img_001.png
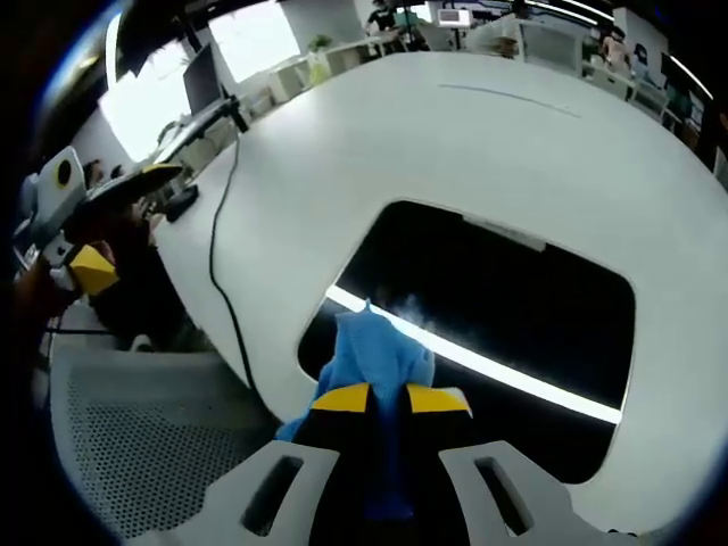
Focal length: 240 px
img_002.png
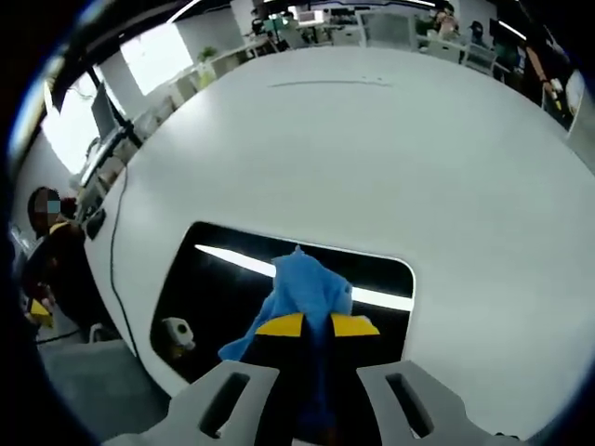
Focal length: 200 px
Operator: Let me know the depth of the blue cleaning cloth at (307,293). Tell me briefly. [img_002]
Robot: Its depth is about 0.110 m.
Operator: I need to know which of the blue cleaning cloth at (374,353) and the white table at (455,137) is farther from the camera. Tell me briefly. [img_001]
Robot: The white table, I'd say.
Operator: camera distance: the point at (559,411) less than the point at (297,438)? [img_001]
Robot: no
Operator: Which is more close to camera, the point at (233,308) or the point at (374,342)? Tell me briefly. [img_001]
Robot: The point at (374,342) is the nearer one.
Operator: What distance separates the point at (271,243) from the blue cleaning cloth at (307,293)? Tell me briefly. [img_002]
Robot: Estimated: 0.068 m.
